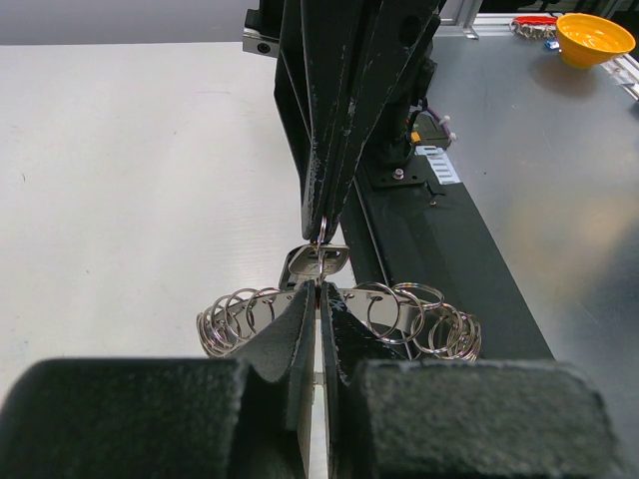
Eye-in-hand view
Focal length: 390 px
**For this image, is the surface at (569, 344) less than 30 inches away from the camera? True or false?**
true

**For this image, is the surface at (74, 441) less than 3 inches away from the camera? True or false?**
true

**For this image, is the surface at (173, 203) less than 26 inches away from the camera? True or false?**
true

**For this image, is the surface at (164, 229) less than 8 inches away from the camera? True or false?**
false

**For this image, is the surface at (231, 152) less than 10 inches away from the camera? True or false?**
false

**For this image, is the surface at (400, 254) less than 40 inches away from the camera? True or false?**
true

**I'd like to know the distance between the surface at (231, 152) and the surface at (74, 441).**
19.1 inches

